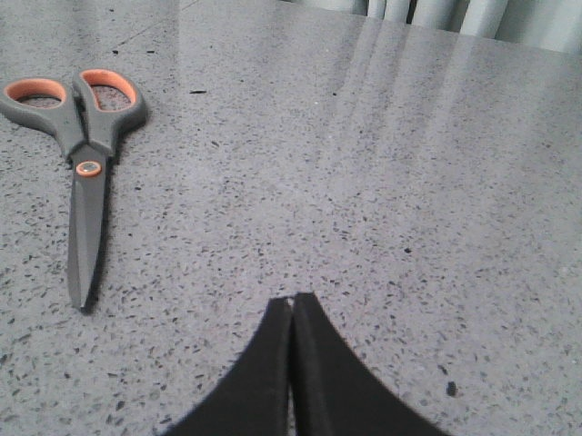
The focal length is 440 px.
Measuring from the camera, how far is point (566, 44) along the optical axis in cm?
55.1

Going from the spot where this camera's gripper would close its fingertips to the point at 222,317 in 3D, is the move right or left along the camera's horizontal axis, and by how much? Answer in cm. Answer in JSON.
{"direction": "left", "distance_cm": 2.7}

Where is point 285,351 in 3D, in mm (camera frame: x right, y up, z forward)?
(-2, -27, 86)

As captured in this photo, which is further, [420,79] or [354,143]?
[420,79]

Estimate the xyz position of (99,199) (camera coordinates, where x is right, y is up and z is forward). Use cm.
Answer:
(-8.8, 0.4, 20.1)

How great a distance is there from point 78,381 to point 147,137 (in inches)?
6.06

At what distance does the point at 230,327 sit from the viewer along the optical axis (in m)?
0.162

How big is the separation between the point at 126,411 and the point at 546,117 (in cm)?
36.1

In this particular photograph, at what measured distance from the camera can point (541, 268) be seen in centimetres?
21.0

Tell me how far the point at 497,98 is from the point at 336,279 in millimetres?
273

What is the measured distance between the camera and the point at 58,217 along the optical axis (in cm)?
19.7

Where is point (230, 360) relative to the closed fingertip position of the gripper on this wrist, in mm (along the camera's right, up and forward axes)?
(-22, -20, 35)

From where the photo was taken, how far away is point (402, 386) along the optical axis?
0.153m

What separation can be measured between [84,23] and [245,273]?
330 millimetres

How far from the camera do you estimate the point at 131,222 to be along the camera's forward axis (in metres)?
0.200

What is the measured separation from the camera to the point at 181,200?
0.712 ft

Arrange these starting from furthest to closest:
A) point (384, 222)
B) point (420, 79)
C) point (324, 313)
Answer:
point (420, 79) → point (384, 222) → point (324, 313)

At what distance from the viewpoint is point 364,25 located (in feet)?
1.670

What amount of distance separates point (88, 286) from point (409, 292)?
0.415 ft

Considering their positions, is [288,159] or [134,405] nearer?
[134,405]

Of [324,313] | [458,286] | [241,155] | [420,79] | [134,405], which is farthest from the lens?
[420,79]

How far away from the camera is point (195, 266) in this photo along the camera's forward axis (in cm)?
18.4

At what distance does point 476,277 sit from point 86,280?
0.162 m

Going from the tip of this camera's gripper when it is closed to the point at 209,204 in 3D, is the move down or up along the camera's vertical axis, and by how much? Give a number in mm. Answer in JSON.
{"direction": "up", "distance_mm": 34}

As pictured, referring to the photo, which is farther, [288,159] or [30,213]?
[288,159]

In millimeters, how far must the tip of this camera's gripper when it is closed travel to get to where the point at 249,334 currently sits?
49

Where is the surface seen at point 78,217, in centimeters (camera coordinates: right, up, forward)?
(-9.3, -0.4, 19.3)
